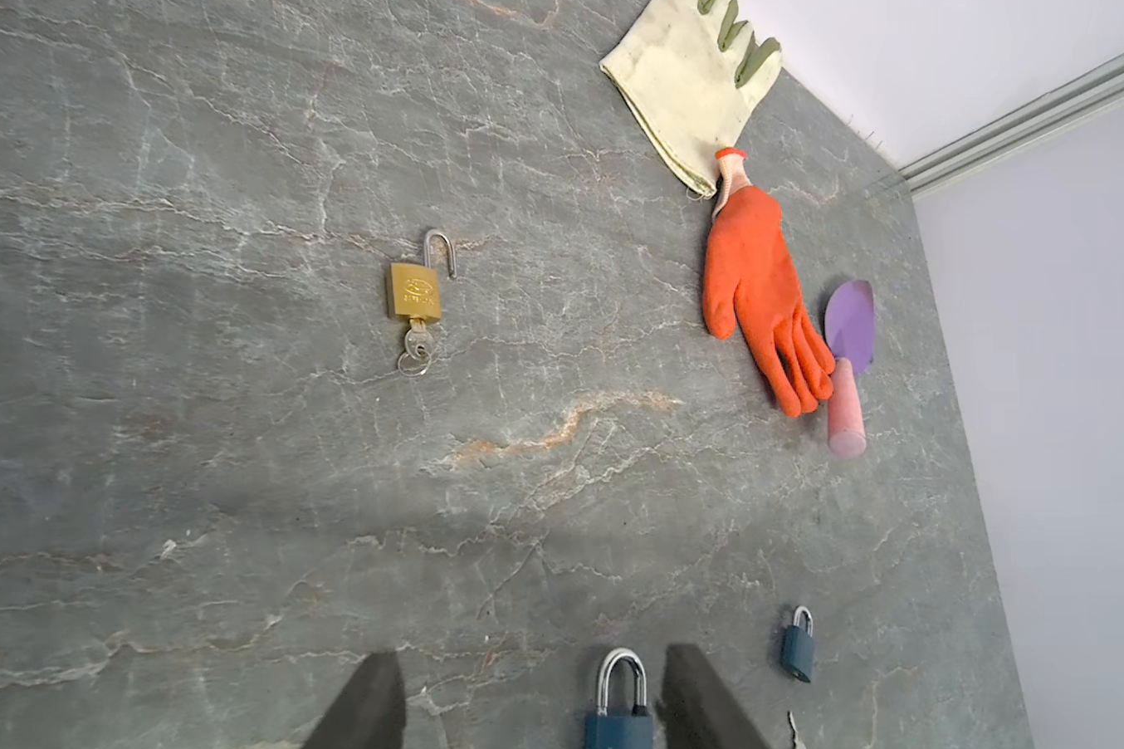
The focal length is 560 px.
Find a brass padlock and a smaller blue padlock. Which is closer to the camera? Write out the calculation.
Brass padlock: at (415, 291), depth ≈ 26.6 cm
Smaller blue padlock: at (797, 648), depth ≈ 36.4 cm
Depths: 26.6 < 36.4
Answer: brass padlock
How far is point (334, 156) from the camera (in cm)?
27.2
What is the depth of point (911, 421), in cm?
57.8
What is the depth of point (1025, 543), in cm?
61.2
